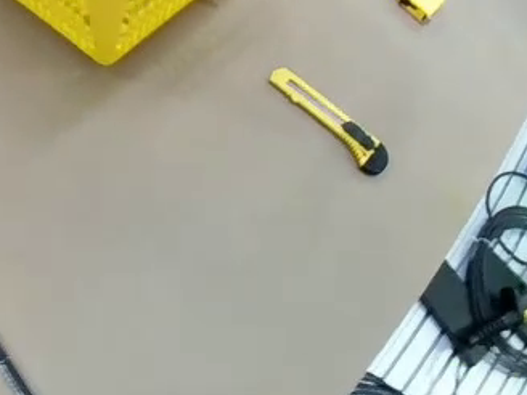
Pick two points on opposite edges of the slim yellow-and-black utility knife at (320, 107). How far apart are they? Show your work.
True size: about 14.2 cm
Edges: (281, 69), (384, 169)
Size in the image = sqrt((384 - 281)^2 + (169 - 69)^2) = 144 px
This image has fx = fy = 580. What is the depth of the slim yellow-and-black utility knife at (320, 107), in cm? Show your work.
Distance from the camera = focal length * true size / size in the image = 580 * 14.2 / 144 = 57.2 cm
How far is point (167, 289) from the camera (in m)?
0.490
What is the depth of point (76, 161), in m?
0.511
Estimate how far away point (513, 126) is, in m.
0.594
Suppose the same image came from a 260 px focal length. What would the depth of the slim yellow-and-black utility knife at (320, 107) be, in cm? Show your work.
Distance from the camera = focal length * true size / size in the image = 260 * 14.2 / 144 = 25.6 cm
